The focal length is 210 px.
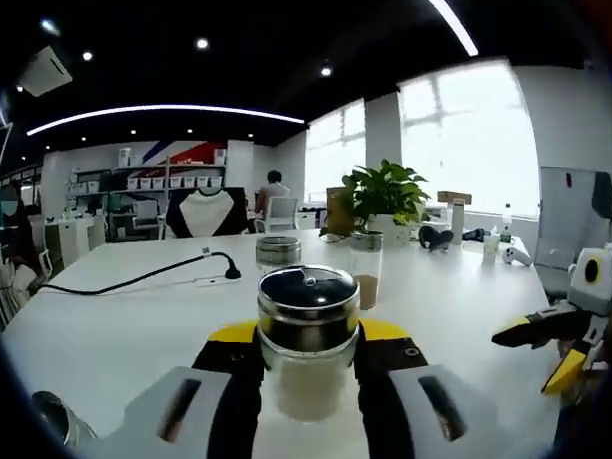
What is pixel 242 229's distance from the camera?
105.9 centimetres

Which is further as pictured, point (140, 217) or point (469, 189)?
point (140, 217)

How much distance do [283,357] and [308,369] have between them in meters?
0.01

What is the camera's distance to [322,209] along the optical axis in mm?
3537

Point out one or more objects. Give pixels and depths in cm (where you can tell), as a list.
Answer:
- potted plant [384,195]: 81.4 cm
- white table [134,330]
- glass seasoning bottle [309,335]
- black cable [144,276]

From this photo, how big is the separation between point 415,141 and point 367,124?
2.867 feet

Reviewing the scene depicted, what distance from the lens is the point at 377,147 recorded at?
8.743 feet

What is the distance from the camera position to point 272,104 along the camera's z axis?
3.57 meters

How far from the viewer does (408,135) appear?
2272 mm

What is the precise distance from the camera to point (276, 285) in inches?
3.42

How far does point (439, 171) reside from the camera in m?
1.98

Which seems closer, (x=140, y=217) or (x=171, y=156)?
(x=140, y=217)

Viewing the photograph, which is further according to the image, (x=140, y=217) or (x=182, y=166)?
(x=182, y=166)

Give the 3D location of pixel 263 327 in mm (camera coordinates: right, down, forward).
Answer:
(-19, 43, 83)

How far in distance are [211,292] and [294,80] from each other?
349.3 centimetres

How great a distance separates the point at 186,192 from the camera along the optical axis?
1046 millimetres

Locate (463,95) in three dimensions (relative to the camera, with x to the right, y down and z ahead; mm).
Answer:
(1764, -1515, 1496)

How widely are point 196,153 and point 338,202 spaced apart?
471.0 centimetres
